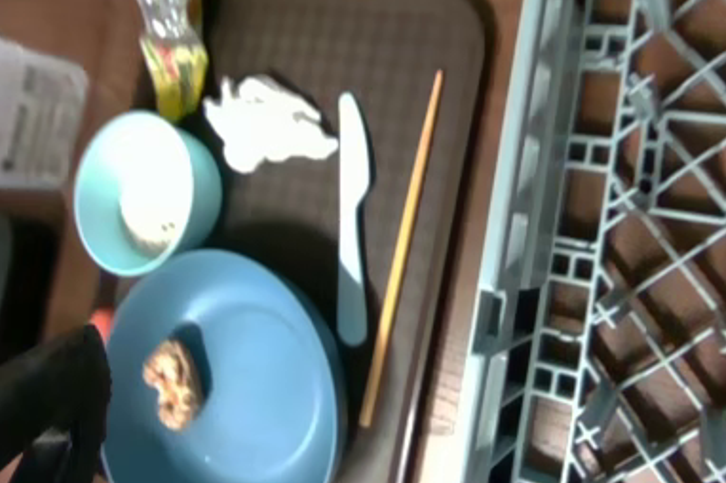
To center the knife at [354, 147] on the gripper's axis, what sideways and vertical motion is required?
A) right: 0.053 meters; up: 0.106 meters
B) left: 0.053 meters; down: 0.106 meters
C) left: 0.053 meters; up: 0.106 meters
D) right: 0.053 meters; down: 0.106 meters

B

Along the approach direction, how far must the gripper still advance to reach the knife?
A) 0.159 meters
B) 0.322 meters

B

